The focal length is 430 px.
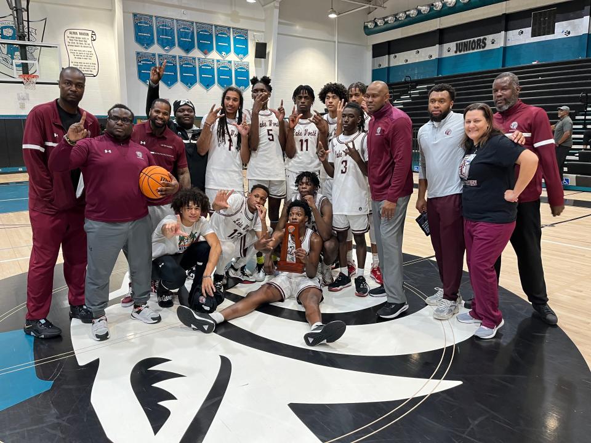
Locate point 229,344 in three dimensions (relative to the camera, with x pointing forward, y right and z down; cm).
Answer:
(319, -49, 91)

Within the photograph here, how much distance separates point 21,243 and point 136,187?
4.13m

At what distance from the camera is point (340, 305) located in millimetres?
3939

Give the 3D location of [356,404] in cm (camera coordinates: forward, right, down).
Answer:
(246, 35, 105)

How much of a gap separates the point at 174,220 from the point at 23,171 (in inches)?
512

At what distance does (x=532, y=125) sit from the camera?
328 cm

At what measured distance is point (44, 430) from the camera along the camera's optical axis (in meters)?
2.26

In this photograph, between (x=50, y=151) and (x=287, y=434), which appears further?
(x=50, y=151)

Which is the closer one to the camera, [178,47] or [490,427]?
[490,427]

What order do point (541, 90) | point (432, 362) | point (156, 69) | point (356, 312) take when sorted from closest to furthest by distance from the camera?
point (432, 362), point (356, 312), point (156, 69), point (541, 90)

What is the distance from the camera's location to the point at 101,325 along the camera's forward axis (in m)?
3.27

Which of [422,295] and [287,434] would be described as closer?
[287,434]

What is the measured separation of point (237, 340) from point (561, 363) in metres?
2.25

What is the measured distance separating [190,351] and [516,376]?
7.19 feet

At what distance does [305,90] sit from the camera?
4.68 meters

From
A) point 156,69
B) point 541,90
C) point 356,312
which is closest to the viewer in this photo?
point 356,312

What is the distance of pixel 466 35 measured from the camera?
54.2ft

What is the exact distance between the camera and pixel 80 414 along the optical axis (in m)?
2.38

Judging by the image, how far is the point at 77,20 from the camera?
13.4m

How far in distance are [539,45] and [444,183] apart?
14342 millimetres

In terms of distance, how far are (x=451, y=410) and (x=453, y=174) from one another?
181cm

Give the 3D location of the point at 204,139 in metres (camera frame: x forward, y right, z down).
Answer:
(4.40, -0.94, -0.84)

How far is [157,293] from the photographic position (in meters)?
3.99
